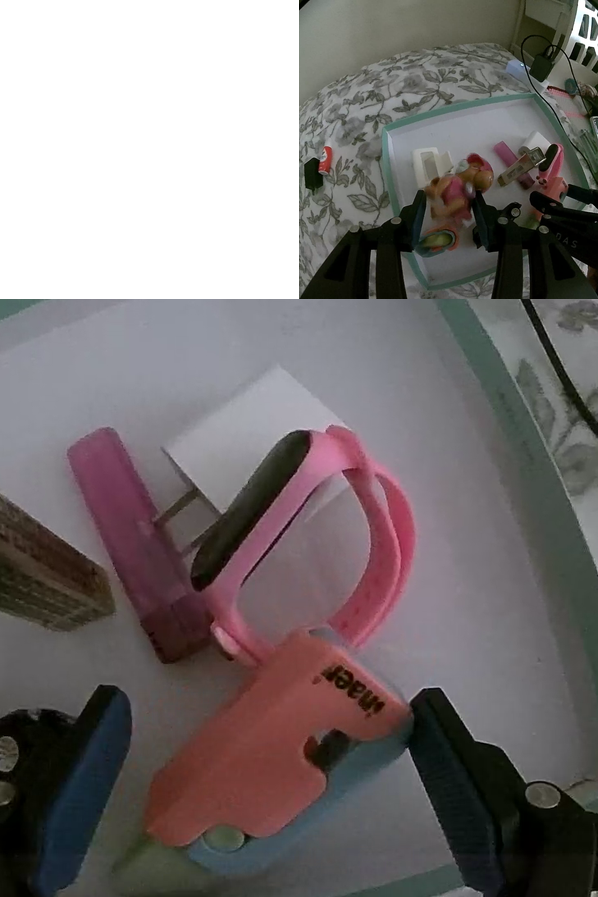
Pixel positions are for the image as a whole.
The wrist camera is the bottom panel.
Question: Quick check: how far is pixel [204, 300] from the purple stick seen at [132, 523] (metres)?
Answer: 0.097 m

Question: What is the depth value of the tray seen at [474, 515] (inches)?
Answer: 6.0 in

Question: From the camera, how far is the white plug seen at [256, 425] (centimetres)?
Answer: 13.0 cm

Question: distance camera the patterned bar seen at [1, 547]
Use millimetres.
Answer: 83 mm

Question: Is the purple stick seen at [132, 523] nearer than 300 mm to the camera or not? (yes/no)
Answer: yes

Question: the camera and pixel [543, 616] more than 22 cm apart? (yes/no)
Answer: no

